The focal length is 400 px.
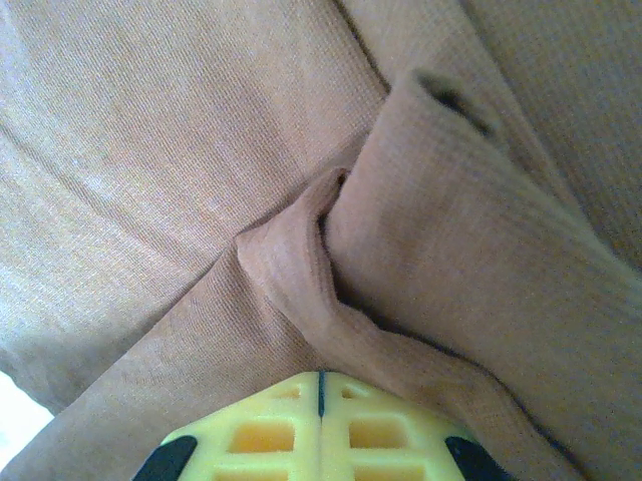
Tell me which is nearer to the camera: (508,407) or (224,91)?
(508,407)

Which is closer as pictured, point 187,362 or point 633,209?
point 633,209

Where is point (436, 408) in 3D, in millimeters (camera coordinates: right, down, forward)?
(22, 31, 73)

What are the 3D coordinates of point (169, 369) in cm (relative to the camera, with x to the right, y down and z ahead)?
(-4.5, 3.7, 11.6)

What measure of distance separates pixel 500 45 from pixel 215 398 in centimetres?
10.9

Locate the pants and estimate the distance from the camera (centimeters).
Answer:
(302, 261), 8.2 centimeters

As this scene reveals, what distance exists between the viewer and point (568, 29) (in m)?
0.06

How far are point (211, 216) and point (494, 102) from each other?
0.257ft

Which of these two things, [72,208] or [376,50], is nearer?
[376,50]

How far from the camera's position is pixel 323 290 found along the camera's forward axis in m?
0.08

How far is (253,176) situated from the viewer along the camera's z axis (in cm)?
10.2

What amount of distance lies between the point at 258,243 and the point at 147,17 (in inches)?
2.80

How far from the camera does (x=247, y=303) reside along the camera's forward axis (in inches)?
4.04

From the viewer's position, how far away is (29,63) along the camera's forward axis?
131mm

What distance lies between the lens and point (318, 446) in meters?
0.06

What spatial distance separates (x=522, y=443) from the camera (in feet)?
0.22

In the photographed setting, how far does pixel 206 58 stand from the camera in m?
0.10

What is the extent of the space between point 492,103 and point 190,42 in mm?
78
